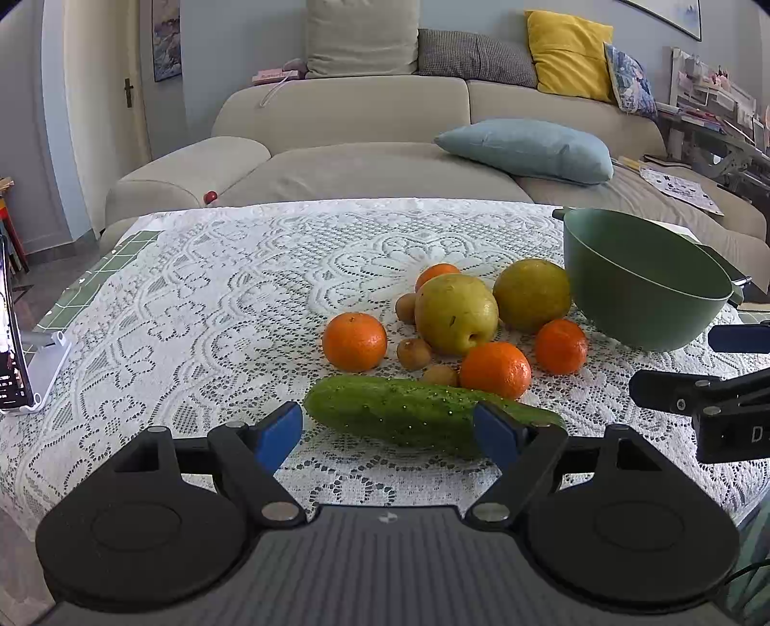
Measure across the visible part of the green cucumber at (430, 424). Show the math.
Real span ≈ 3.7 cm
Edge pixels: (426, 448), (438, 385)
Span in pixels = √((438 - 426)² + (448 - 385)²) = 64 px
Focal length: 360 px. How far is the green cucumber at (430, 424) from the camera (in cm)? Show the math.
Distance = focal length · real span / span in pixels = 360 · 3.7 / 64 = 20.8 cm
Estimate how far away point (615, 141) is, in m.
1.16
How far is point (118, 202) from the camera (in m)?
0.68
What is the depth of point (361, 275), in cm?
38.6
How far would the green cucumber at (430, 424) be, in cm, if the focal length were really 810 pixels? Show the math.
Distance = focal length · real span / span in pixels = 810 · 3.7 / 64 = 46.8 cm
